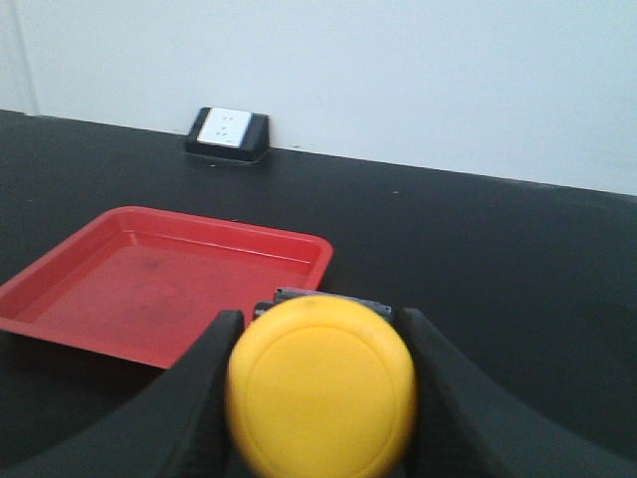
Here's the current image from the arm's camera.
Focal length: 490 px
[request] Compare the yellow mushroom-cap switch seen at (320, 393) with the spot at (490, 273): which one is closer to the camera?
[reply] the yellow mushroom-cap switch seen at (320, 393)
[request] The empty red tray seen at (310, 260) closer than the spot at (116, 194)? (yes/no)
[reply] yes
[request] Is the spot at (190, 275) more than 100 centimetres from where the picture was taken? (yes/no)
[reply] no
